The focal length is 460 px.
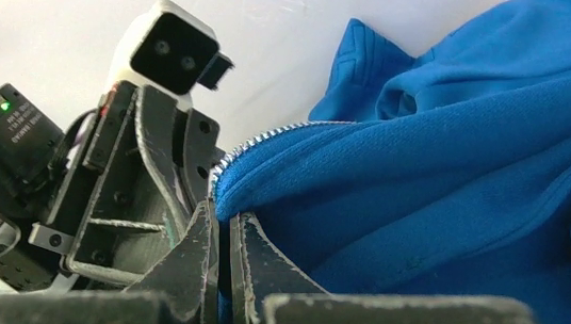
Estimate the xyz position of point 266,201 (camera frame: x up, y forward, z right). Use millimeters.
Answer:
(-11, 131, -6)

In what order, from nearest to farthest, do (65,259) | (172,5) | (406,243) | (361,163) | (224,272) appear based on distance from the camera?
(224,272)
(361,163)
(406,243)
(65,259)
(172,5)

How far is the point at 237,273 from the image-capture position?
0.09 m

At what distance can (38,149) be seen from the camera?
0.27 m

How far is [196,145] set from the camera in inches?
9.51

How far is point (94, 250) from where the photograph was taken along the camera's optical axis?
20.7 centimetres

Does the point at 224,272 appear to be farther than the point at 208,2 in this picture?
No

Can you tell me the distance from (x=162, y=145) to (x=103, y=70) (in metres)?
0.45

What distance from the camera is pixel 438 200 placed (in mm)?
175

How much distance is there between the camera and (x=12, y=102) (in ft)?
0.86

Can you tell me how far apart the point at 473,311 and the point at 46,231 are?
216mm

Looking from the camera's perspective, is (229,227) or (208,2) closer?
(229,227)

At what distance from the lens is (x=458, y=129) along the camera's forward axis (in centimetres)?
15.9

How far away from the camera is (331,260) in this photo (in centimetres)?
16.0

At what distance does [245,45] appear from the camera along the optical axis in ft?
1.97

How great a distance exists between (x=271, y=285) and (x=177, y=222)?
10.8 centimetres

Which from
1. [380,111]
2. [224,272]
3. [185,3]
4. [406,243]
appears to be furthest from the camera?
[185,3]

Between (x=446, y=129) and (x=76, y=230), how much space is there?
0.17 m

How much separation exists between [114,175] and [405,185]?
0.14m

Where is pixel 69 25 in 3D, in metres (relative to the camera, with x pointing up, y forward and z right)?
(0.181, 0.577, -0.285)

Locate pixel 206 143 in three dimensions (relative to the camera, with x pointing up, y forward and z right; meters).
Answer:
(0.010, 0.248, -0.044)

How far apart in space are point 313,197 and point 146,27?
16.8 cm
